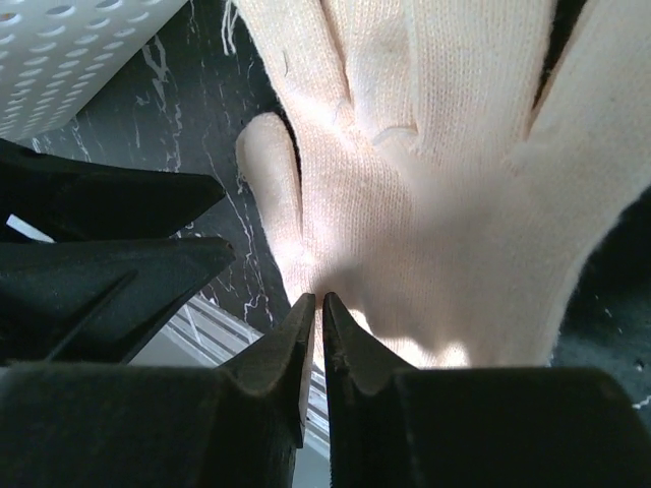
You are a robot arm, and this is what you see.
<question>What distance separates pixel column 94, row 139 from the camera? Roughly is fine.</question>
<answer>around 30 centimeters</answer>
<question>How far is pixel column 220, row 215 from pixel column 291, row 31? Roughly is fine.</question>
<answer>around 13 centimeters</answer>
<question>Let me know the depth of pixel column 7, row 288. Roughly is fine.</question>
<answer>around 13 centimeters</answer>
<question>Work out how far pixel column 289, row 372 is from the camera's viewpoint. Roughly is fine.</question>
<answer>around 8 centimeters</answer>
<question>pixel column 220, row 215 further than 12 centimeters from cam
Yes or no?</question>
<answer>yes</answer>
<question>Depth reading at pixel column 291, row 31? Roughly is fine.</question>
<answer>around 12 centimeters</answer>
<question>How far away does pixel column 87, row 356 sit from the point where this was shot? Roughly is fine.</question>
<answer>around 16 centimeters</answer>
